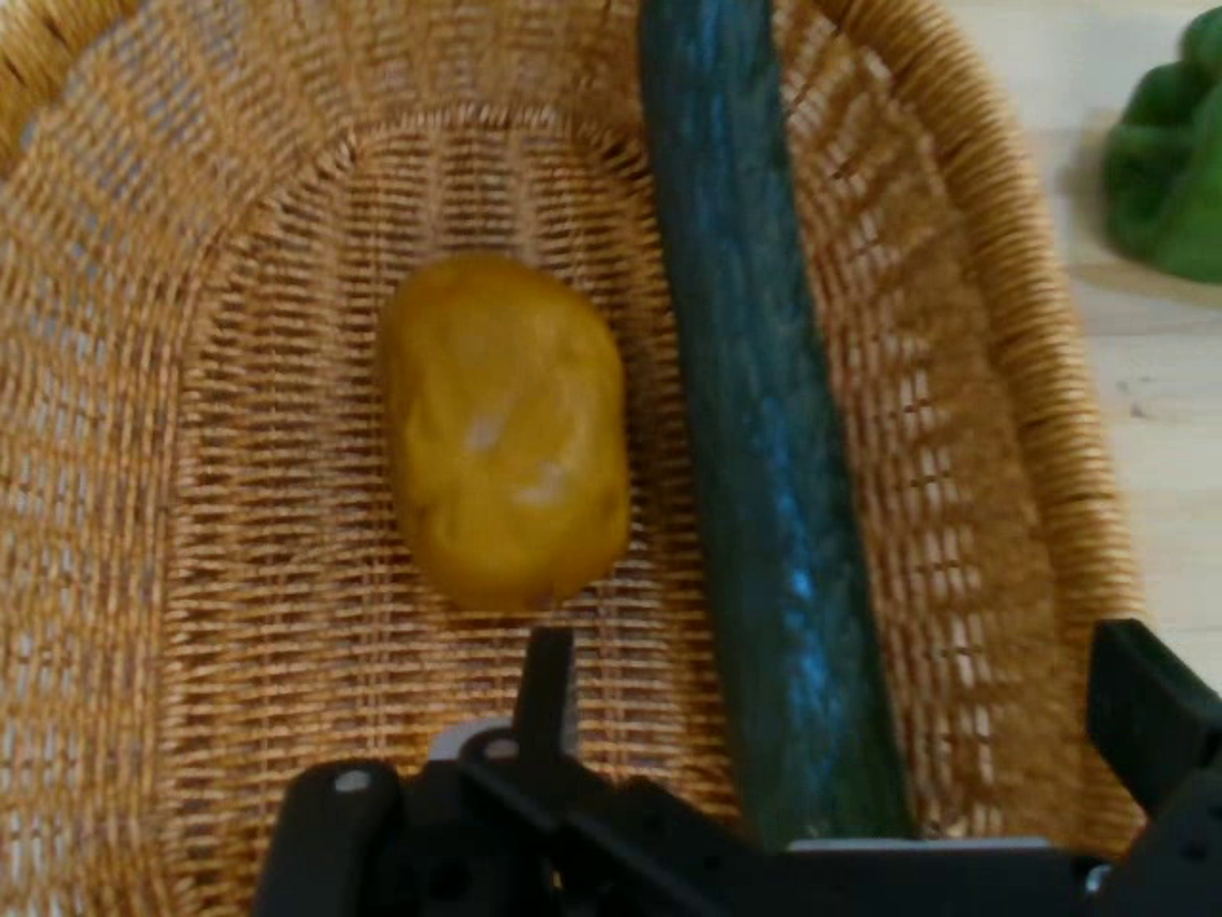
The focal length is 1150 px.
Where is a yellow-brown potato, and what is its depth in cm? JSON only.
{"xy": [506, 430], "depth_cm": 26.7}
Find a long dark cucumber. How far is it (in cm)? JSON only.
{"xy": [762, 438], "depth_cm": 27.0}
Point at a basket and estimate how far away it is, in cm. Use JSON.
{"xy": [189, 574], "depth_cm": 30.5}
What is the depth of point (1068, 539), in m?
0.254
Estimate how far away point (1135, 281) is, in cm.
35.4
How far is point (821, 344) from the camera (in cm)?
28.1
